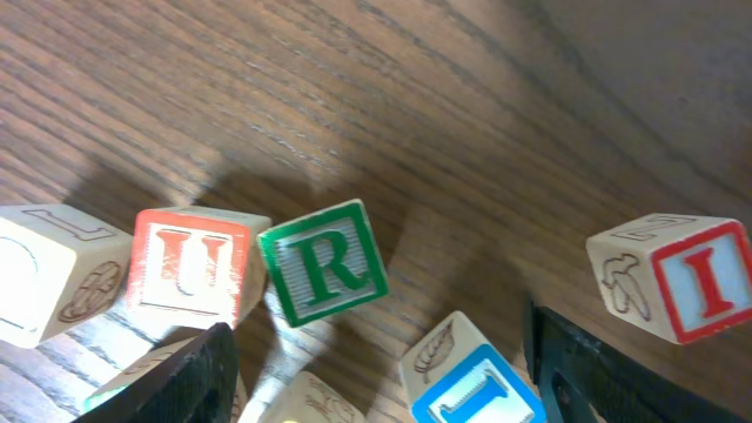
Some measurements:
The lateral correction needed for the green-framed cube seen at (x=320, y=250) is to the left.
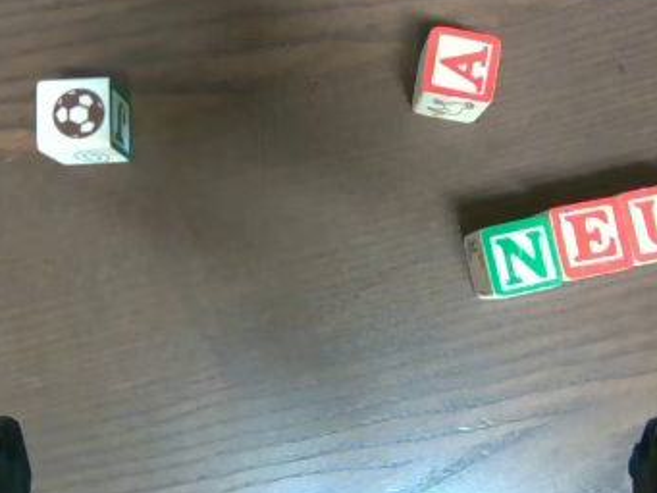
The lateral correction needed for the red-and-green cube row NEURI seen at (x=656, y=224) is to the right.
